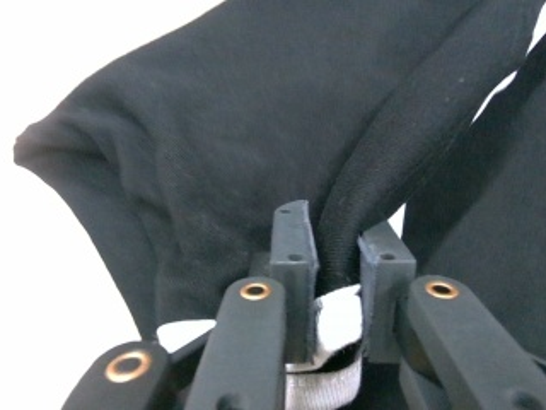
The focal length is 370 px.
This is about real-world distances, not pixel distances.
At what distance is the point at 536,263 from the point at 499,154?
0.057 meters

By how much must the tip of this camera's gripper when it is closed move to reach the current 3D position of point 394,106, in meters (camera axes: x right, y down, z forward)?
(0.026, -0.041, 0.016)

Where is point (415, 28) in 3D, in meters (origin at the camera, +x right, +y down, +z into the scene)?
(0.066, -0.081, 0.166)

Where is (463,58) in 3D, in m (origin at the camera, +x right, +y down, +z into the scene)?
(0.063, -0.048, 0.118)

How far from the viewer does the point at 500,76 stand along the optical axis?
117mm

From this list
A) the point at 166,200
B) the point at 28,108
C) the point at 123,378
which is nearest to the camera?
the point at 123,378

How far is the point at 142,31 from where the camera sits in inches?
9.04

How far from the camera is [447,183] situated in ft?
0.538

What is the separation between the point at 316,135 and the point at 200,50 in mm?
75

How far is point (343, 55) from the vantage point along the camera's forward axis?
172 millimetres

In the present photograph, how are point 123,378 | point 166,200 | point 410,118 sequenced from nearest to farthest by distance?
point 123,378, point 410,118, point 166,200

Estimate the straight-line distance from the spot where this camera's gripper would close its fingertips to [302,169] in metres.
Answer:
0.054

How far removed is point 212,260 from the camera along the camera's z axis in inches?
5.85

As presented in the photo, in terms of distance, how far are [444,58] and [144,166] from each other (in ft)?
0.427

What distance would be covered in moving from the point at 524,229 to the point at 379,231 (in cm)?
8.1

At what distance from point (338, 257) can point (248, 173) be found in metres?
0.073

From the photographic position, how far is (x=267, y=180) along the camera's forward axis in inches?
6.39

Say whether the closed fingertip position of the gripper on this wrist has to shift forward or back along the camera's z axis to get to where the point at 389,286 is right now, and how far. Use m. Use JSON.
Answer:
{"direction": "back", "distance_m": 0.032}

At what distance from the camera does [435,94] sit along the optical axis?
0.114 metres

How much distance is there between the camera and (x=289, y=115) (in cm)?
16.9

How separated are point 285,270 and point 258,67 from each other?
128mm

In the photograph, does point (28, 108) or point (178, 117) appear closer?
point (178, 117)

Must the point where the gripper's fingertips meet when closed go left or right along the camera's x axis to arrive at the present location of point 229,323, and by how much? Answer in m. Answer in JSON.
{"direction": "left", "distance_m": 0.025}

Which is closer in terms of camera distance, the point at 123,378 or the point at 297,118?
the point at 123,378

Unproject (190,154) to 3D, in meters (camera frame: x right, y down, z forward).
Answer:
(-0.036, -0.022, 0.166)

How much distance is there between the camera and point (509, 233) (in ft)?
0.461

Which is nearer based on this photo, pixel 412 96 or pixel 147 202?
pixel 412 96
